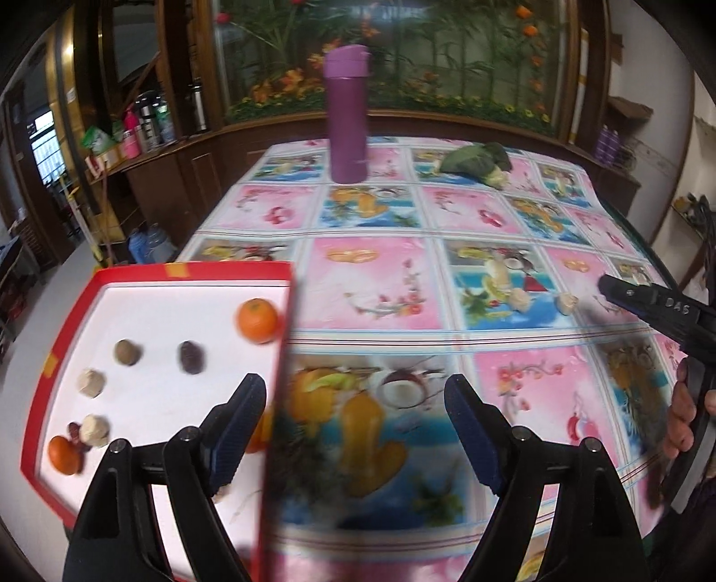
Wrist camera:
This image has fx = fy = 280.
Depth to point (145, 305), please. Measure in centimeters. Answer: 22.3 cm
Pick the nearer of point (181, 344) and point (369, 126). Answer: point (181, 344)
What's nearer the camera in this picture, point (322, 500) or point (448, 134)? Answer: point (322, 500)
